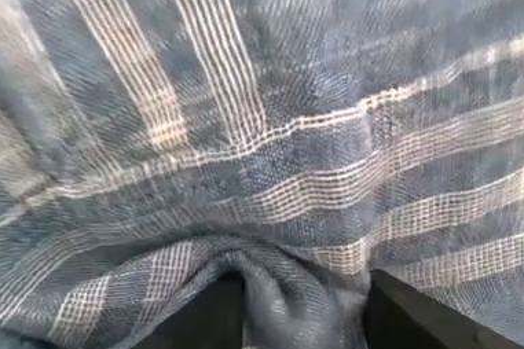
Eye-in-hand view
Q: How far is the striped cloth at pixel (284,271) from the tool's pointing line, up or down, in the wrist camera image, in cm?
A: up by 0.9cm
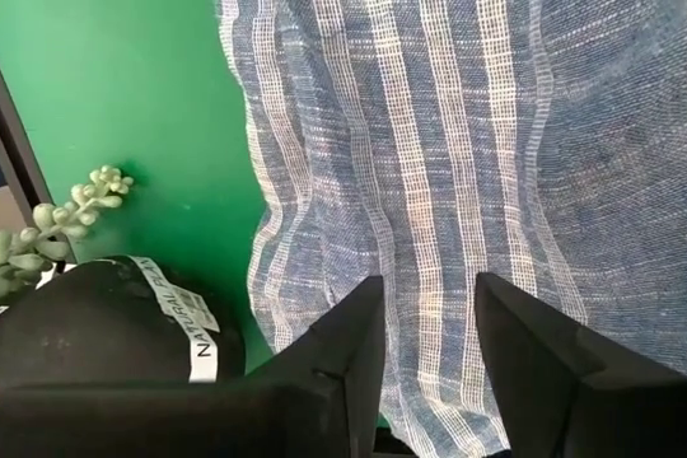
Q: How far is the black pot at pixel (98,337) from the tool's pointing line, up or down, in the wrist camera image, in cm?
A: down by 2.8cm
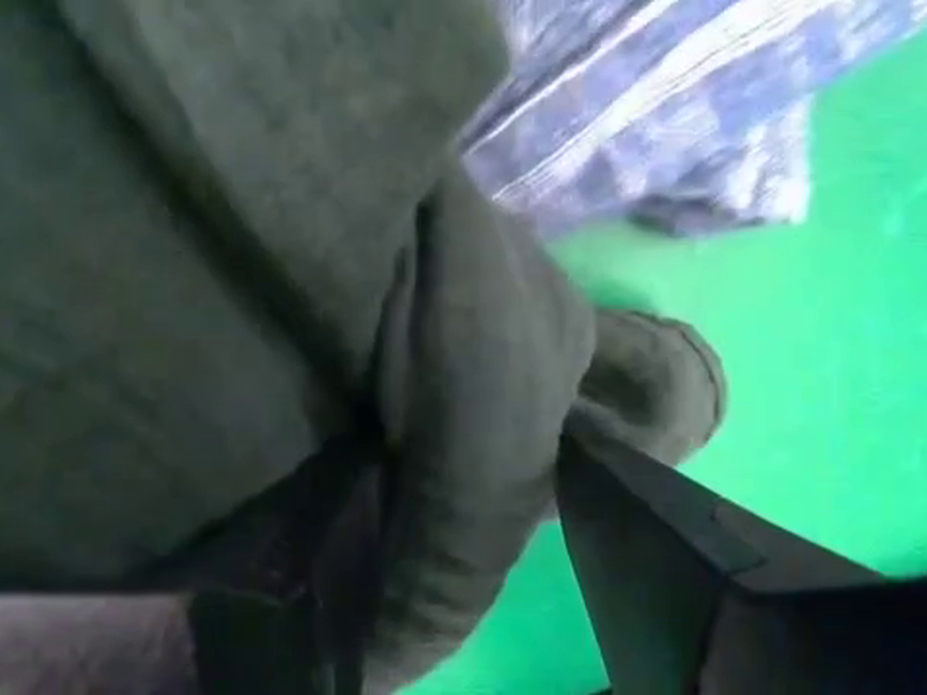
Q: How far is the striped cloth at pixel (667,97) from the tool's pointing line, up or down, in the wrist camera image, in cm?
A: up by 5.8cm
